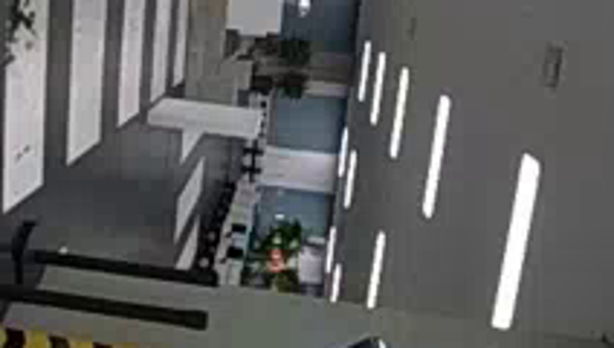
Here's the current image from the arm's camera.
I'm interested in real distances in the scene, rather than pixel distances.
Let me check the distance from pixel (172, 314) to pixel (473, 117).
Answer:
about 389 cm
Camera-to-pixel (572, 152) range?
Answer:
about 378 cm
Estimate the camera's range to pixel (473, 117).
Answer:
about 563 cm
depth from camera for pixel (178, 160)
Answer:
about 667 cm
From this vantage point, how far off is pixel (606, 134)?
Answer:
about 340 cm
